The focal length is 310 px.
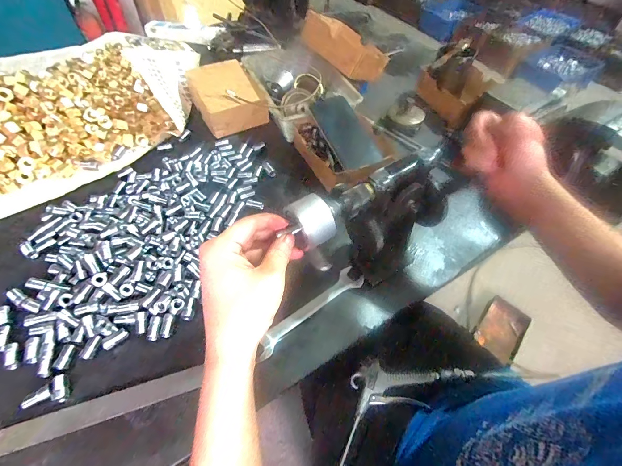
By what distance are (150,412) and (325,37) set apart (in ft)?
2.31

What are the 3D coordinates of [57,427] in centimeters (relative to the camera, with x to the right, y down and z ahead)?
(-26.2, 20.2, 32.1)

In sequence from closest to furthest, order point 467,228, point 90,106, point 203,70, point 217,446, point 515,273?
point 217,446
point 467,228
point 90,106
point 203,70
point 515,273

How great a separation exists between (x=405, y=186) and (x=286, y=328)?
225 mm

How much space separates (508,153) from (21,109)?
2.491 ft

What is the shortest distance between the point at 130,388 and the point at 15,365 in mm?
136

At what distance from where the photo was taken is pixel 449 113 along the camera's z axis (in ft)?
2.18

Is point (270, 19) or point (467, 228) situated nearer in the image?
point (467, 228)

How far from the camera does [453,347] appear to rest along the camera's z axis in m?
0.50

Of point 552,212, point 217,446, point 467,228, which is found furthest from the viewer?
point 467,228

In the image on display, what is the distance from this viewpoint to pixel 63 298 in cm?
38.1

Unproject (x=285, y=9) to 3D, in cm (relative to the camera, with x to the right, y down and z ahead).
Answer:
(-7.1, -63.2, 87.6)

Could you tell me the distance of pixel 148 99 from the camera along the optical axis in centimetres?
63.8

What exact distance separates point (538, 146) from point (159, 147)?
1.940ft

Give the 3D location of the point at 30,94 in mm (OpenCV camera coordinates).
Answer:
(-501, -247, 553)

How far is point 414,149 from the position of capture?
616 millimetres

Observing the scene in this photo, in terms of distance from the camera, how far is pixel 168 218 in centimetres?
46.6

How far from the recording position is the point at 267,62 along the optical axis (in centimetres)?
67.9

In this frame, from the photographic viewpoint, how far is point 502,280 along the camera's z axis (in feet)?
3.57

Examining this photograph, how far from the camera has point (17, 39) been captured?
1.56 m

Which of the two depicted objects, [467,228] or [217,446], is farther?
[467,228]

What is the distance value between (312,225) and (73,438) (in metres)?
0.33

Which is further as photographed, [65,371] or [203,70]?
[203,70]
